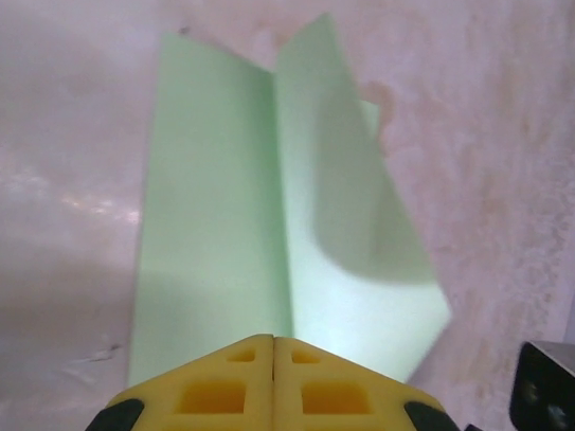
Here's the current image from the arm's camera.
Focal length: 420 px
### What distance separates the spot at pixel (452,326) from the camera (inches)?
11

### Note to self: check how much farther the spot at pixel (471,311) is from the camera than the spot at pixel (469,32). [inches]
3

### How far does the spot at pixel (560,236) sit from the spot at pixel (506,337) (inches)?
7

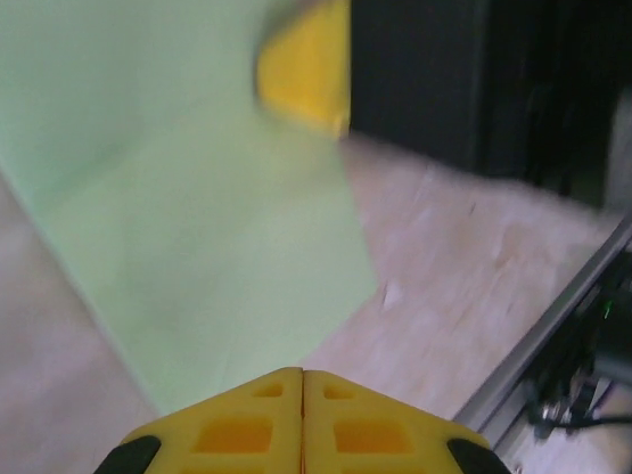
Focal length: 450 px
### What distance separates the spot at pixel (458,278) from the camera (inches)?
9

### How far does the spot at pixel (458,278) sit from the spot at pixel (219,129) (inches)?
6

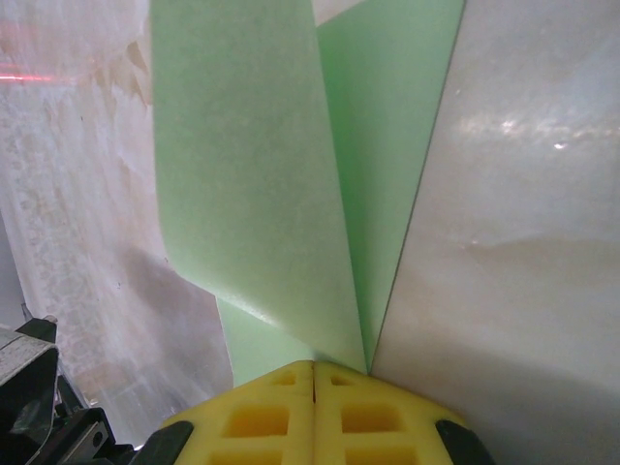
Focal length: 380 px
### What distance separates the spot at pixel (298,408) from the camera (inches)?
3

### How far does the spot at pixel (442,263) sit from the spot at pixel (104,294) (inches)?
9

